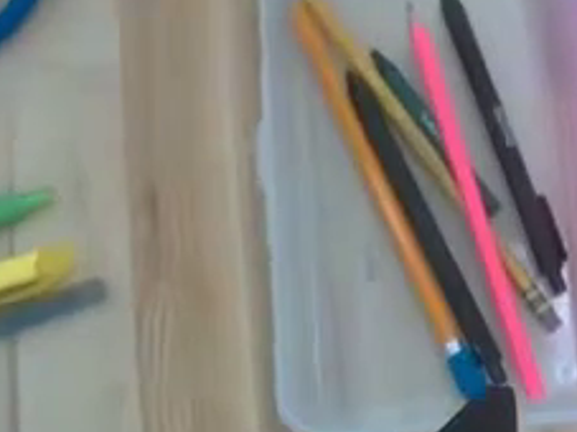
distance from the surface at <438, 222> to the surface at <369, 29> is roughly 9.1 cm
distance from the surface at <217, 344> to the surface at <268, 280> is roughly 3.2 cm
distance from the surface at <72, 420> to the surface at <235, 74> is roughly 15.4 cm
